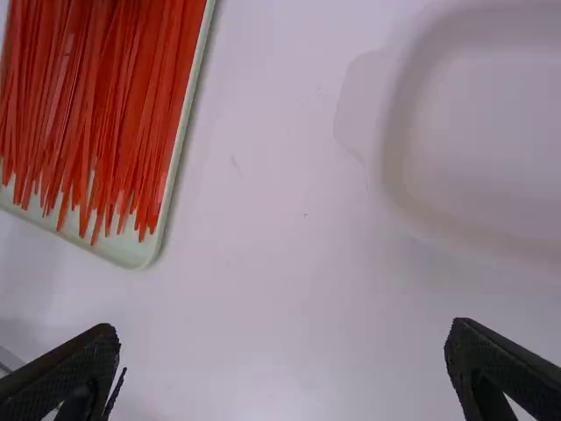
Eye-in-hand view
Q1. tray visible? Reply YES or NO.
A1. YES

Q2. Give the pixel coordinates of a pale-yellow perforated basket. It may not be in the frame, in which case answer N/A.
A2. N/A

